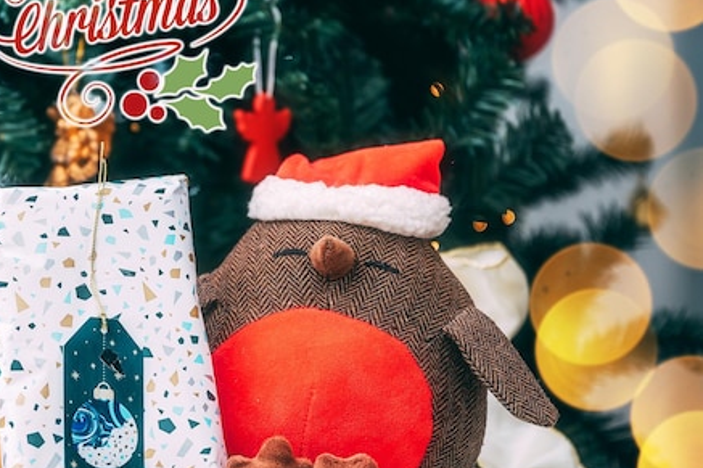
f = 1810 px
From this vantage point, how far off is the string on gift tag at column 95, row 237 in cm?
100.0 cm.

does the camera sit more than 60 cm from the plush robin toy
Yes.

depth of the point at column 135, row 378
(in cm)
98.5 cm.

